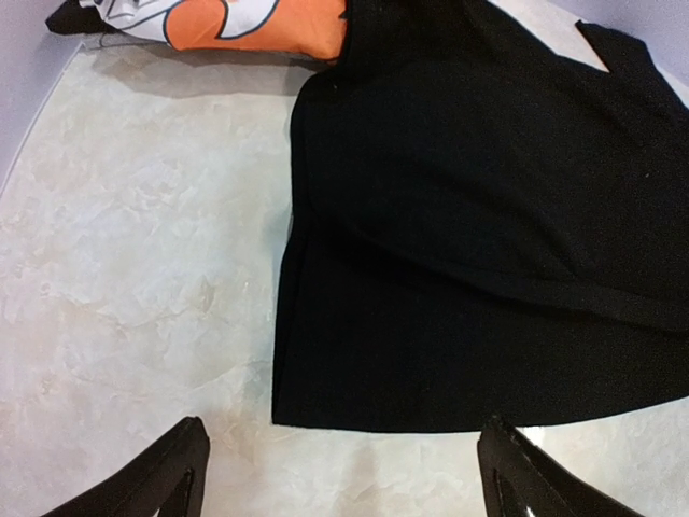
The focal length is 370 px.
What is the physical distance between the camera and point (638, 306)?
23.4 centimetres

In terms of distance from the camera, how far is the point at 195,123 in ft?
0.75

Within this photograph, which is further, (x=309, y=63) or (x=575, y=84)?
(x=575, y=84)

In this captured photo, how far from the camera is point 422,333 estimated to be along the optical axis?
0.661ft

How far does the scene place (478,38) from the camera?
10.93 inches

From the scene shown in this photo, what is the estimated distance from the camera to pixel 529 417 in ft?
0.64

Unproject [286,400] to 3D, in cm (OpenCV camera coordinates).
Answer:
(-2.9, 7.7, 18.0)

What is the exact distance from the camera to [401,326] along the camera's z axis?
0.659 feet

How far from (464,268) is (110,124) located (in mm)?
264

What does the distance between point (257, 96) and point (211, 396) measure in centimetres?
20.0

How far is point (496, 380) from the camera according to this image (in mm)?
198

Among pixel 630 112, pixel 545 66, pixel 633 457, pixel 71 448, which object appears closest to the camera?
pixel 71 448

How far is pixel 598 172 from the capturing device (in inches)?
10.67

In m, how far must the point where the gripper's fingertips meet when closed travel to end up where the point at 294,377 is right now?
0.10

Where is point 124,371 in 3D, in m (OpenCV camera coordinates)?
(-0.120, 0.065, 0.171)

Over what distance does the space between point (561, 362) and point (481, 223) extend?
0.11m

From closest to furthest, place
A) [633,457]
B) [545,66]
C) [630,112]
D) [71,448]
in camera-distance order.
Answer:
[71,448], [633,457], [545,66], [630,112]

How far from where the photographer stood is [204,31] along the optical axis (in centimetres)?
18.8

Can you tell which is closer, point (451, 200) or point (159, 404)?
point (159, 404)

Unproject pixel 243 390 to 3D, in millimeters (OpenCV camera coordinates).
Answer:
(-52, 72, 180)

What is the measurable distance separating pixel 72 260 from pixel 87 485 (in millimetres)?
135

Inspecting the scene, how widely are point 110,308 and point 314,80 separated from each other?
0.662 feet

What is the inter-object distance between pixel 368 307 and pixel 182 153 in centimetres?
15.4

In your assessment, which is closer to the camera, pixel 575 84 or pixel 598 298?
pixel 598 298

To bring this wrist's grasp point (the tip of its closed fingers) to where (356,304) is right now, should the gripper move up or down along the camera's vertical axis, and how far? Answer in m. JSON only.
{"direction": "up", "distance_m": 0.024}

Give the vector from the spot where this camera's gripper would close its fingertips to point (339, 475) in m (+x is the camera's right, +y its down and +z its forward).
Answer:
(-0.002, 0.066, 0.079)

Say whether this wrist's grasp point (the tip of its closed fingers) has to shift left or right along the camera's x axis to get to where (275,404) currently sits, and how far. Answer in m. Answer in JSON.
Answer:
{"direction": "left", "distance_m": 0.035}
